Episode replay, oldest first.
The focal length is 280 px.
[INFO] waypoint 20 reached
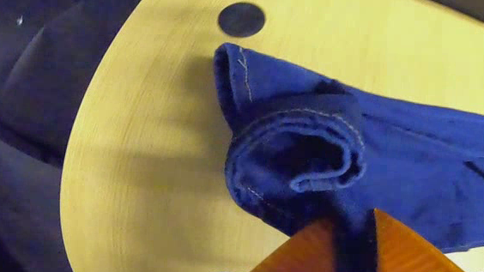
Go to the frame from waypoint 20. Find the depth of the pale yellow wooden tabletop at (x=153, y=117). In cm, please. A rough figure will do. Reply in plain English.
Close to 30 cm.
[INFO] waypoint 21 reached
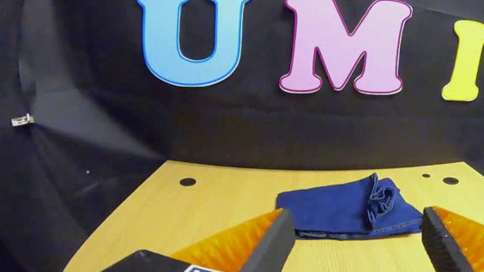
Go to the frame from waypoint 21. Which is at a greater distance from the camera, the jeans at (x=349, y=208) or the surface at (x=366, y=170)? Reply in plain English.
The surface at (x=366, y=170).
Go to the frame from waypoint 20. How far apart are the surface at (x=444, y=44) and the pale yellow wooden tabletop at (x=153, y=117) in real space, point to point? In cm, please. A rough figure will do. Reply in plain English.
I get 39 cm.
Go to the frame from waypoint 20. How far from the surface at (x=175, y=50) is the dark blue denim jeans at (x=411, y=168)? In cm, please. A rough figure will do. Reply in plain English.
It comes to 31 cm.
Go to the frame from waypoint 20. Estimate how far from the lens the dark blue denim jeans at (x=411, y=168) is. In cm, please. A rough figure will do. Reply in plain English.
Close to 24 cm.
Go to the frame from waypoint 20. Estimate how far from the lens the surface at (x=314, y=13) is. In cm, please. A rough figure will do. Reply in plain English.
That's 31 cm.
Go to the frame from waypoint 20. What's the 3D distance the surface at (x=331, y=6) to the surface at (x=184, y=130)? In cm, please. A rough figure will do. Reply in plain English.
About 25 cm, straight-line.
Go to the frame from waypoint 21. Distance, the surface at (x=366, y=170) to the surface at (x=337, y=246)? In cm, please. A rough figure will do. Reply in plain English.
Approximately 42 cm.
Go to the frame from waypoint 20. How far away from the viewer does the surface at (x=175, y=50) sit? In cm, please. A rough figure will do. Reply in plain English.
That's 31 cm.
